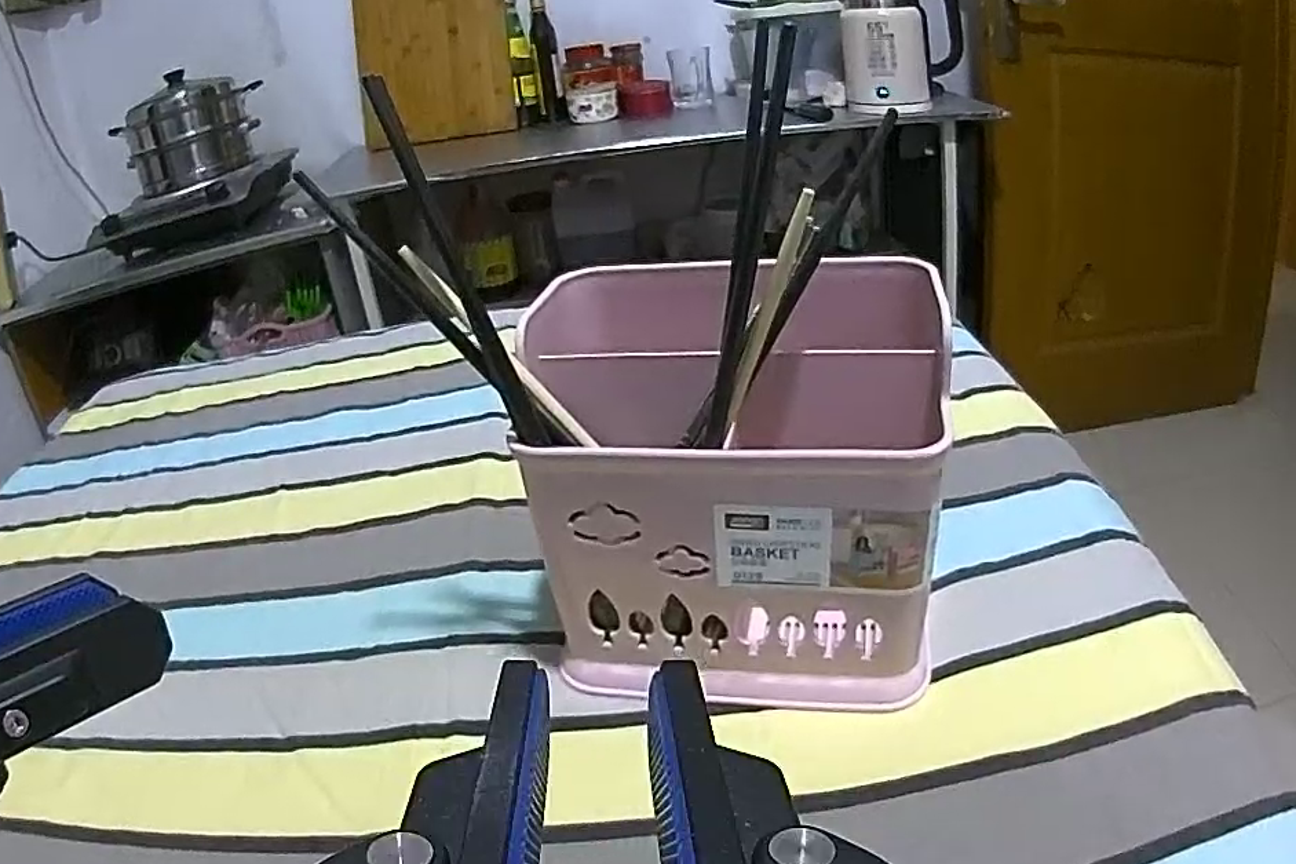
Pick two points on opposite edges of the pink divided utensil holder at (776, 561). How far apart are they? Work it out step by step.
Real size ≈ 13.7 cm
Opposite edges: (524, 483), (941, 483)
Size in the image = 941 - 524 = 417 px
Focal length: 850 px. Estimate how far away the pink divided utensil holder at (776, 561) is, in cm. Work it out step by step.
Distance = focal length · real size / size in the image = 850 · 13.7 / 417 = 27.9 cm
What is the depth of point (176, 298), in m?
1.473
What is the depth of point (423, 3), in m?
1.456
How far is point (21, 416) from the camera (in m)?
1.370
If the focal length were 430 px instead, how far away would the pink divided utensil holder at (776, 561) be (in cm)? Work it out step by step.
Distance = focal length · real size / size in the image = 430 · 13.7 / 417 = 14.1 cm
